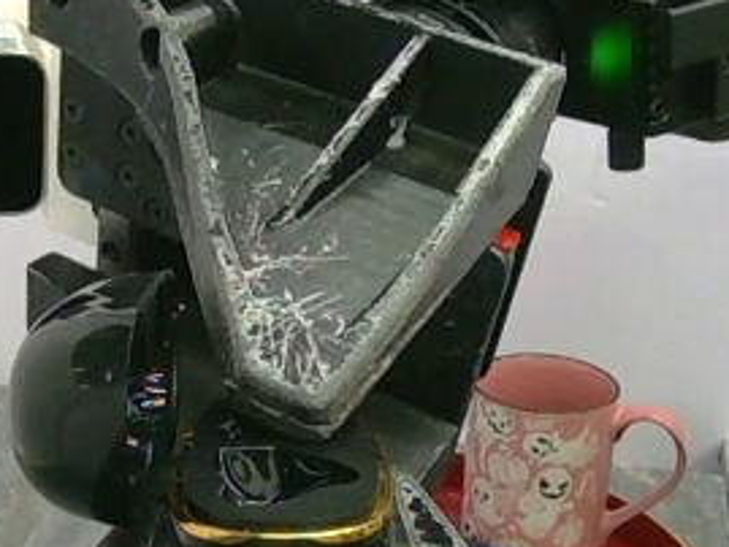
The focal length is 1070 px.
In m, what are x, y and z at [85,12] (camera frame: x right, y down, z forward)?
(-0.050, -0.046, 0.191)

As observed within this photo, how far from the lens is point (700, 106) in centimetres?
28.4

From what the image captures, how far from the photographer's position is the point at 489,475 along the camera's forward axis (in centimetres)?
62.2

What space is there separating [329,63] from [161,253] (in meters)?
0.072

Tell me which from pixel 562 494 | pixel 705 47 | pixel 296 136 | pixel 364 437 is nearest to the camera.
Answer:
pixel 364 437

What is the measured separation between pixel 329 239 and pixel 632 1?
0.159 metres

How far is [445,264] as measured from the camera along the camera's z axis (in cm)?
14.8

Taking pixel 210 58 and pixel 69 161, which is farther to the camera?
pixel 69 161

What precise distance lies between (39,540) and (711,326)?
50.3cm

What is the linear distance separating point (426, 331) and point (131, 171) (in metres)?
0.070

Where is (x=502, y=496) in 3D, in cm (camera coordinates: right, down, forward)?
(8.0, 13.1, 61.9)

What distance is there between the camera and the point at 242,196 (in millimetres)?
154

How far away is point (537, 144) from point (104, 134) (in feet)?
0.313

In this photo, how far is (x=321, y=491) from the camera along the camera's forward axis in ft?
0.400

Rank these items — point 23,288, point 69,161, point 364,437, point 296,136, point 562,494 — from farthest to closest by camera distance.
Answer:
point 23,288 → point 562,494 → point 69,161 → point 296,136 → point 364,437

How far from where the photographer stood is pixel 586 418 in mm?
599

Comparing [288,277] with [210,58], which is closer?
[288,277]

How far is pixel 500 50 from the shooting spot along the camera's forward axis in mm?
172

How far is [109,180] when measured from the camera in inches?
8.87

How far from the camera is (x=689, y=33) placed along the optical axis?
271 mm

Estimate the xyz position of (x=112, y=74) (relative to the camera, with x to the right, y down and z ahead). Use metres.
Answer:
(-0.045, -0.035, 0.190)

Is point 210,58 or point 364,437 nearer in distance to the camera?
point 364,437
